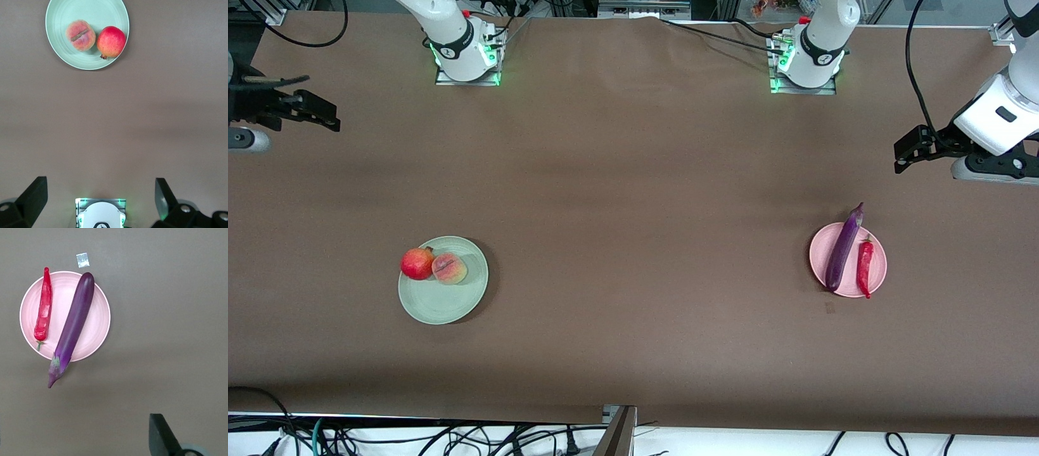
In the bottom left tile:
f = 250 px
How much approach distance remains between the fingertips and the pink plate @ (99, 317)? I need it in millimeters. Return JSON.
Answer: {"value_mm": 398}
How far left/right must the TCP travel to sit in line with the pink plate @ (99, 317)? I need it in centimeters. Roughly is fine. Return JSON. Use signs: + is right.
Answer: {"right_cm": 3}
